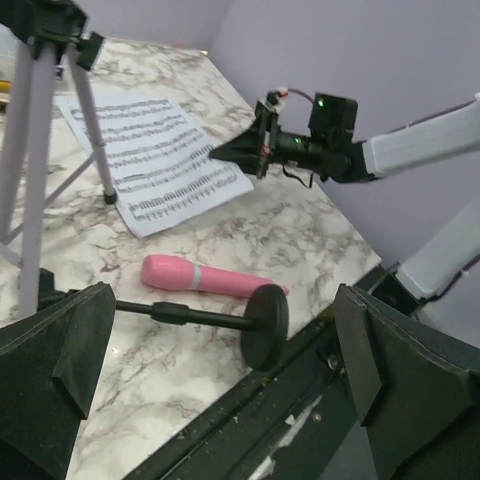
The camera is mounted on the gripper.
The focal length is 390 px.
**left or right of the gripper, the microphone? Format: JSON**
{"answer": "left"}

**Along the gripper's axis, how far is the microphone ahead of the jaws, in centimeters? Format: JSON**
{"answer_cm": 20.8}

